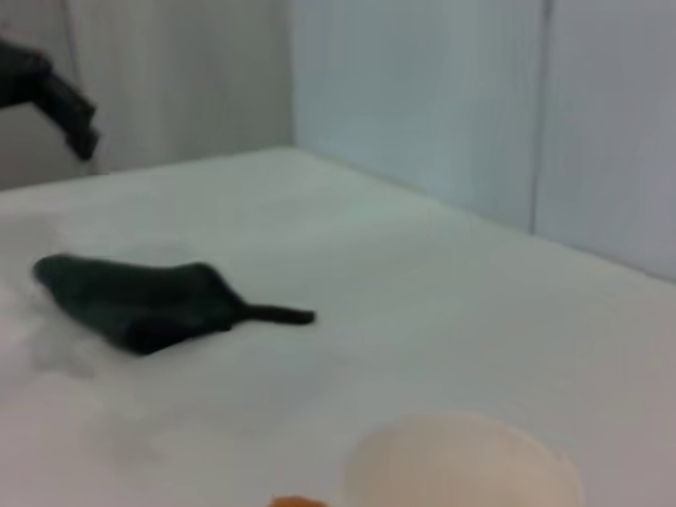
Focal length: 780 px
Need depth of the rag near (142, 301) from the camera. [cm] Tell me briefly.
Relative to the camera, the rag near (142, 301) sits at a depth of 49.0 cm.
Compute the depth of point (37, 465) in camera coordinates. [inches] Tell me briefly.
Seen from the camera, point (37, 465) lies at a depth of 14.6 in.
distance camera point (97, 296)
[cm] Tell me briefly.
The range from the camera to point (97, 296) is 49.1 cm.
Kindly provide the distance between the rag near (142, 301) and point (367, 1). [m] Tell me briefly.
Straight-line distance, the rag near (142, 301) to point (367, 1): 0.416 m.
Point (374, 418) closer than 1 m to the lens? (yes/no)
Yes
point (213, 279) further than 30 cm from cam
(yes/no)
Yes
